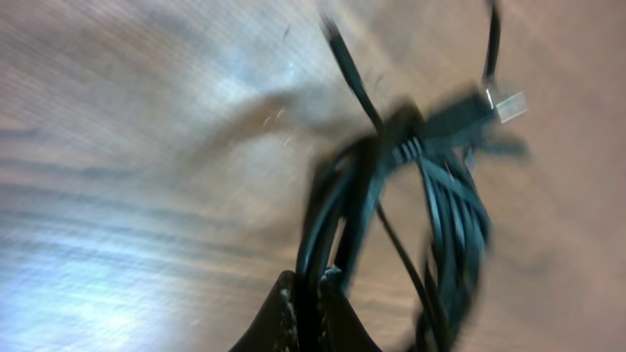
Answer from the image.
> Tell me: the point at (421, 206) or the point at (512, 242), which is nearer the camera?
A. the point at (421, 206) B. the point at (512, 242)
A.
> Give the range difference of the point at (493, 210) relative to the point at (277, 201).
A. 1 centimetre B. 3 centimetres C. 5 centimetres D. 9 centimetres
D.
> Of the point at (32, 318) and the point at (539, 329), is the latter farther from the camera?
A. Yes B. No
A.
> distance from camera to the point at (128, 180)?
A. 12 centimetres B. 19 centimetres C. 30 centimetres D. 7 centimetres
B.
